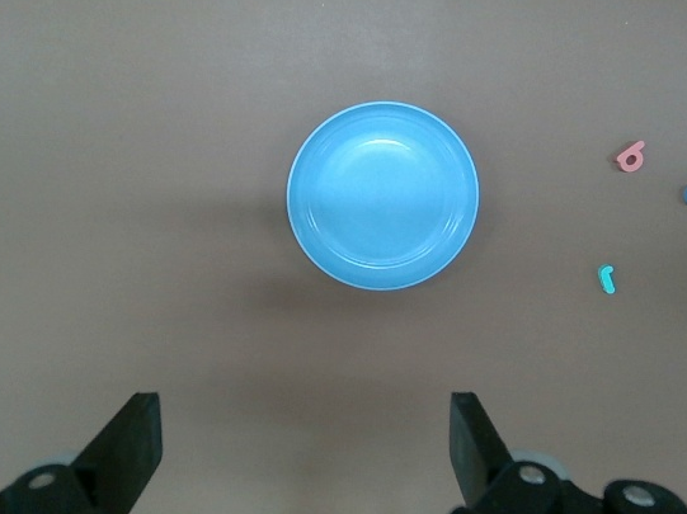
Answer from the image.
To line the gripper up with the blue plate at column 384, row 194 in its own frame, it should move 5.9 centimeters to the right and 5.5 centimeters up.
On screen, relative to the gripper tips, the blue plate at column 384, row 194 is higher.
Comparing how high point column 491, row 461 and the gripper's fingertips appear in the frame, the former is lower.
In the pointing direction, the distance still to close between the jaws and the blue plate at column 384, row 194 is 36.6 centimeters.
